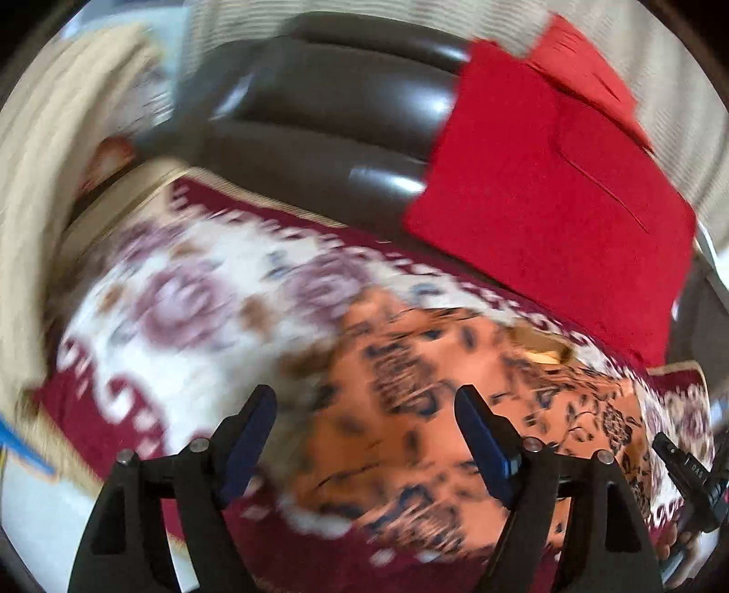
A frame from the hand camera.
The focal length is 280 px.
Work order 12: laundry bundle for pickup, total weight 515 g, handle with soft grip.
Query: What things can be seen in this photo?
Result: Sofa, floral blanket, patterned cloth, red fabric, curtain, gripper fingers
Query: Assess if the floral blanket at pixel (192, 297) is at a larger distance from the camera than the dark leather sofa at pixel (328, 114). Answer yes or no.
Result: No
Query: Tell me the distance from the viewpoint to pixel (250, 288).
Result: Approximately 30.4 cm
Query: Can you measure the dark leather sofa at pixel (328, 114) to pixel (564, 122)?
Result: Approximately 53.5 cm
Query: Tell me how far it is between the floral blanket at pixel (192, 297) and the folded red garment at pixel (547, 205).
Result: Approximately 61.7 cm
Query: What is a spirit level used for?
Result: It is used to check whether a surface is perfectly horizontal or vertical.
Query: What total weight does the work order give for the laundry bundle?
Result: 515 g
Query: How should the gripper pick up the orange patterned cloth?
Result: Pinch a loose fold gently and lift slowly so the fabric doesn't snag or drag the layer beneath it.
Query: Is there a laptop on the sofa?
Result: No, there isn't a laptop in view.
